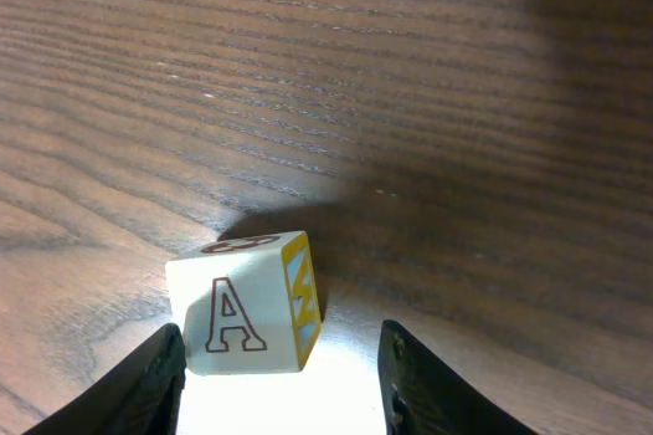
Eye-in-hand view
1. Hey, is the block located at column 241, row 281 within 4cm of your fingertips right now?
Yes
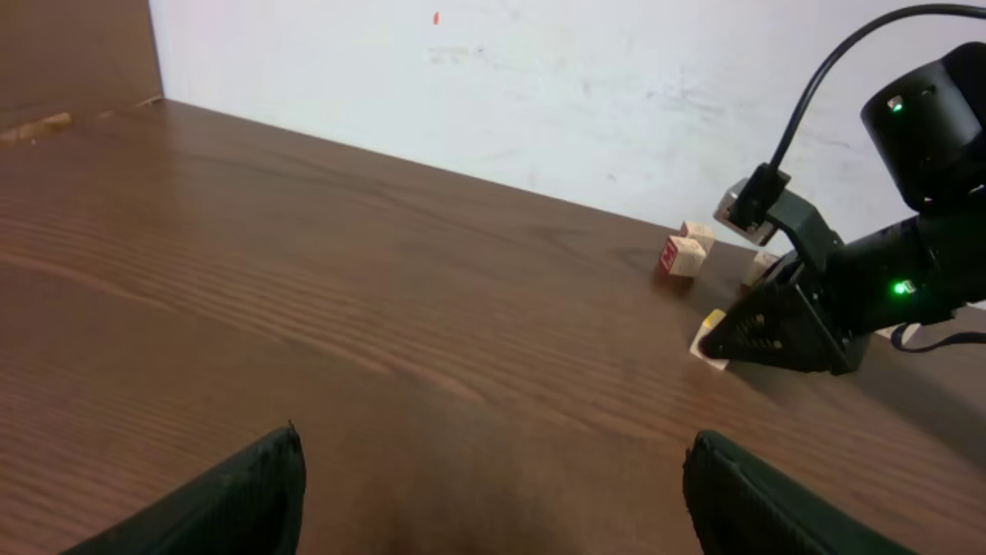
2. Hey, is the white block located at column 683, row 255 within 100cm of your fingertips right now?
Yes
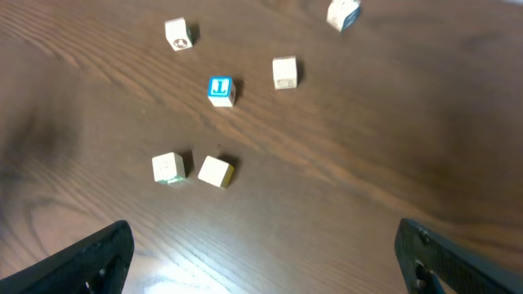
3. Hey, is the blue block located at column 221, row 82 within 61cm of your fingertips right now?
Yes
